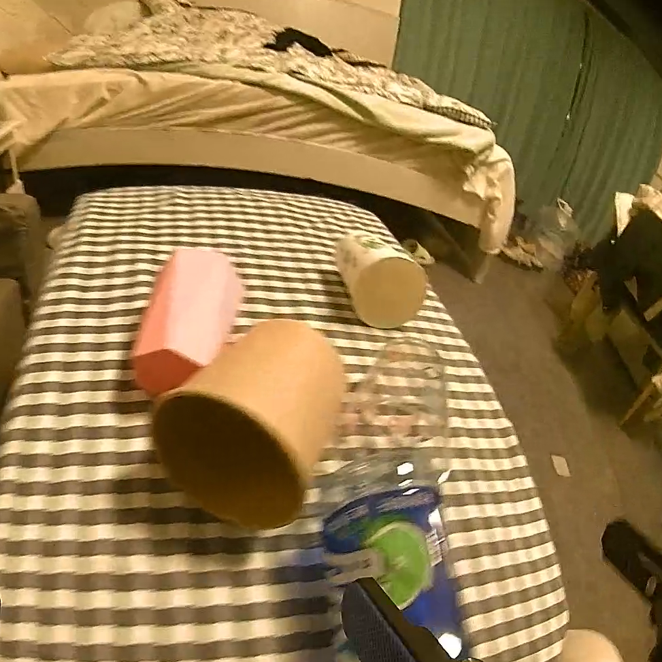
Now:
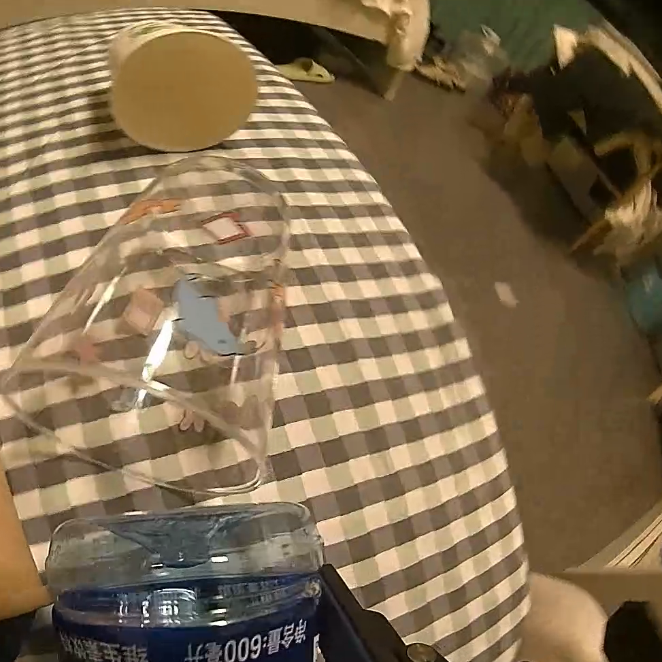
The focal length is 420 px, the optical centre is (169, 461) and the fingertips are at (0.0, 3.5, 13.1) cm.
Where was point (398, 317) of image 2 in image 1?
[499, 473]
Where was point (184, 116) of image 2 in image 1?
[387, 307]
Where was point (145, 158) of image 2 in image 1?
[361, 327]
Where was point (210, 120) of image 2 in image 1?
[399, 312]
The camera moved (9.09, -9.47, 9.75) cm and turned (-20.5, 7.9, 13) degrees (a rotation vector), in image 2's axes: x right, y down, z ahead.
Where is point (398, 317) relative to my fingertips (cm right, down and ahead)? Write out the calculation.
Same point in image 1: (499, 473)
Lens distortion: too large to triangulate
Depth ≈ 16.0 cm
Right of the camera ≈ 10.3 cm
Down from the camera ≈ -6.4 cm
From the fingertips = (right, down, depth) - fingertips = (10.3, -6.4, 16.0) - (0.0, 3.5, 13.1) = (10.3, -9.9, 2.9) cm
Is that point where the fingertips would close? no
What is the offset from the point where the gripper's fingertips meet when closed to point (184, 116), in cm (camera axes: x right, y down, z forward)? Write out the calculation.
Same point in image 1: (387, 307)
Lens distortion: too large to triangulate
Depth ≈ 15.0 cm
Right of the camera ≈ 0.7 cm
Down from the camera ≈ -16.5 cm
From the fingertips = (right, down, depth) - fingertips = (0.7, -16.5, 15.0) - (0.0, 3.5, 13.1) = (0.7, -20.0, 1.9) cm
Is that point where the fingertips would close? no
